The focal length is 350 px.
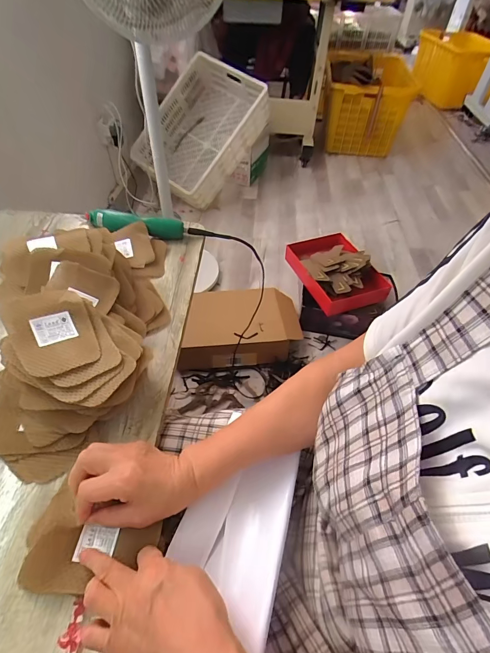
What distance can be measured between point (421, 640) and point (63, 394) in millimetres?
374

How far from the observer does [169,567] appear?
313 mm

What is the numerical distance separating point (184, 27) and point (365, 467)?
107.3 centimetres

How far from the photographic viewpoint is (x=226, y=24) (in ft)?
7.061

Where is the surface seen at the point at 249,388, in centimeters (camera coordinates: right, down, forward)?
(1.4, 20.2, 113.4)

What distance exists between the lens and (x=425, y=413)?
245 mm

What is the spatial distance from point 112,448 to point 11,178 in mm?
1704

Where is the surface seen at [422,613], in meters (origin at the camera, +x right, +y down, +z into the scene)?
(0.100, 0.161, 0.194)

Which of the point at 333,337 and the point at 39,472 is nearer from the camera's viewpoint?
the point at 39,472

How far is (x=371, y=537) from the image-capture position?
233 mm

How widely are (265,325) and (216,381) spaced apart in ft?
0.815

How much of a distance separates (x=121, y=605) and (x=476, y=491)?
295 mm

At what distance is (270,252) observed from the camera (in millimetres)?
1625

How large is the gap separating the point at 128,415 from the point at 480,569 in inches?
15.38

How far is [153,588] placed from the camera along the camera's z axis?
29.4 cm

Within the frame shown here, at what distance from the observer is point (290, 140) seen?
2.282 metres

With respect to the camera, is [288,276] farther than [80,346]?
Yes

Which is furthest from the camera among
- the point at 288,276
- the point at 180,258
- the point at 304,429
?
the point at 288,276

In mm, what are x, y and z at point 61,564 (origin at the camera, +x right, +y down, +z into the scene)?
(-182, 236, 343)

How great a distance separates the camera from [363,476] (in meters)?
0.255

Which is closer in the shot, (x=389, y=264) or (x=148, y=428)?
(x=148, y=428)

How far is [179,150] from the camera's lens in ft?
6.262

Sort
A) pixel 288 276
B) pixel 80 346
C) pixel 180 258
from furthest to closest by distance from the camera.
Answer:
pixel 288 276 > pixel 180 258 > pixel 80 346
